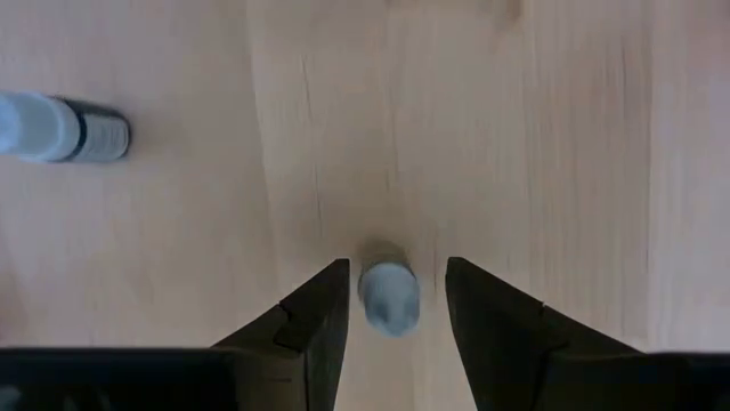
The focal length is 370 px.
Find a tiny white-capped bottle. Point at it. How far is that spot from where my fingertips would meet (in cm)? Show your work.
Where the fingertips would meet: pixel (402, 273), depth ≈ 11.0 cm
Tiny white-capped bottle: pixel (57, 129), depth ≈ 9.7 cm
Ahead = object depth − fingertip depth = 9.7 − 11.0 = -1.3 cm
Right of the fingertips ≈ -9.3 cm
Down from the fingertips ≈ -4.0 cm
Straight-line distance = √(ahead² + right² + down²) = √((-1.3)² + (-9.3)² + (-4.0)²) = 10.2 cm
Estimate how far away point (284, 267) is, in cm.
13.5
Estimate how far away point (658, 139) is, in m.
0.134
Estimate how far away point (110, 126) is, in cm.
11.5
